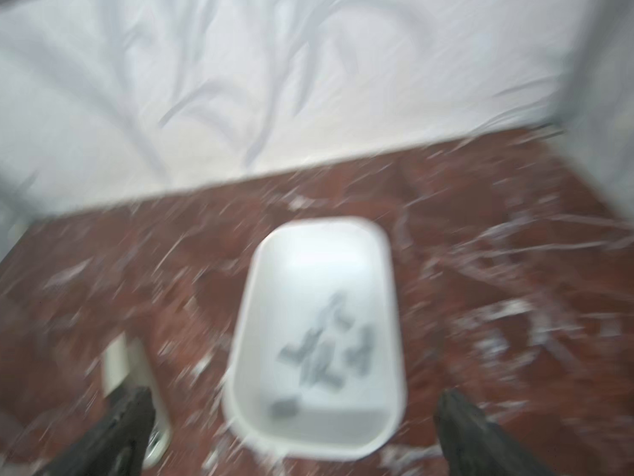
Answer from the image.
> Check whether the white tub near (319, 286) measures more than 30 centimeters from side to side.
No
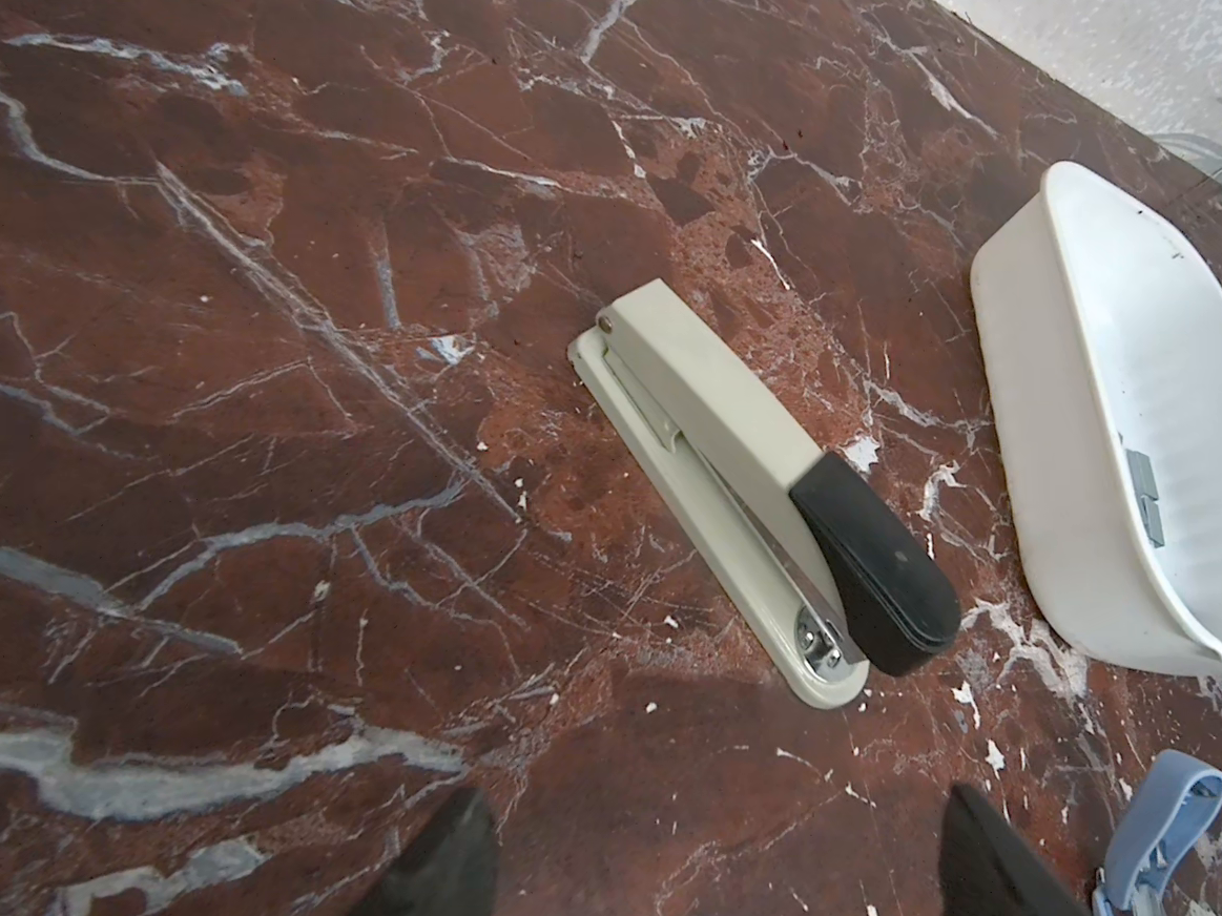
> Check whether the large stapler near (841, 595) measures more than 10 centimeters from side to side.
No
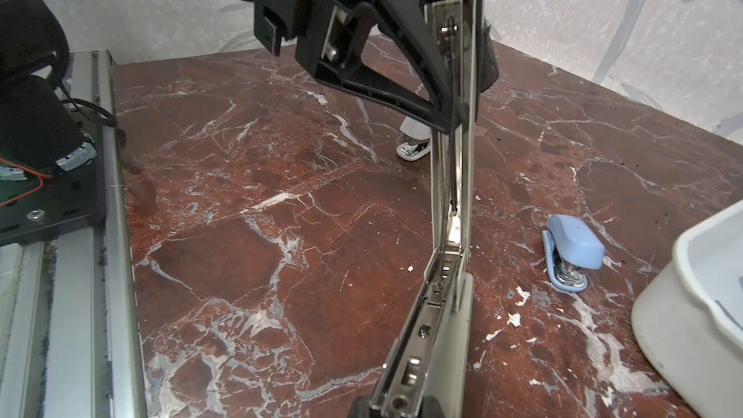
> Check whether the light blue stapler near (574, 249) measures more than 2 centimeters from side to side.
Yes
